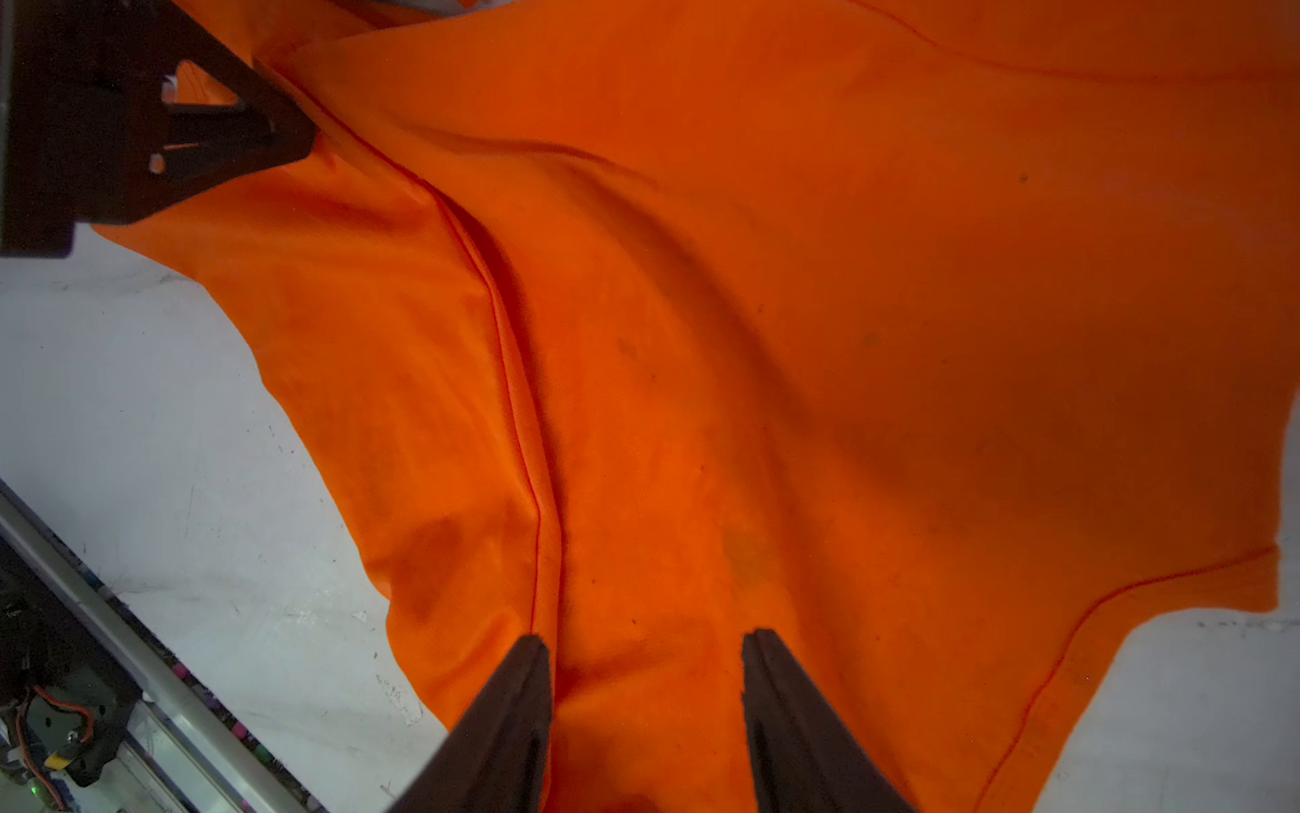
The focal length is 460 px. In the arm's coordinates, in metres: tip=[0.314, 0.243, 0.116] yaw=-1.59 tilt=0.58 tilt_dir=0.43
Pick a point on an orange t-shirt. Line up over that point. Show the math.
Orange t-shirt: at (738, 314)
Where the gripper would land: (707, 543)
Offset right in the picture ≈ 0.013 m
Offset up in the picture ≈ 0.085 m
Picture right, in the arm's axes = (cos(yaw), sin(yaw)) = (cos(-1.59), sin(-1.59)) = (-0.019, -1.000)
Picture up, in the arm's axes = (-sin(yaw), cos(yaw)) = (1.000, -0.019)
Move = offset right · picture right + offset up · picture up = 0.013 · (-0.019, -1.000) + 0.085 · (1.000, -0.019) = (0.085, -0.015) m
New position = tip + move = (0.314, 0.243) + (0.085, -0.015) = (0.399, 0.228) m
Length of the move = √(0.085² + (-0.015)²) = 0.086 m
Lined up already (within 0.02 m)? 0.086 ≥ 0.02, so no
